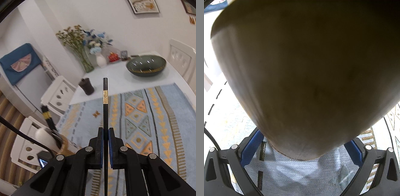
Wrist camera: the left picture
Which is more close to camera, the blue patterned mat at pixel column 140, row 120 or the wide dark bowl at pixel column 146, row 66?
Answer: the blue patterned mat
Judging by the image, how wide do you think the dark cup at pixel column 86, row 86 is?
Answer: around 0.064m
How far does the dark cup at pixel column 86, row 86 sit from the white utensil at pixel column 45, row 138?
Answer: around 0.397m
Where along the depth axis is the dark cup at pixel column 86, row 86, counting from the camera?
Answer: around 0.562m
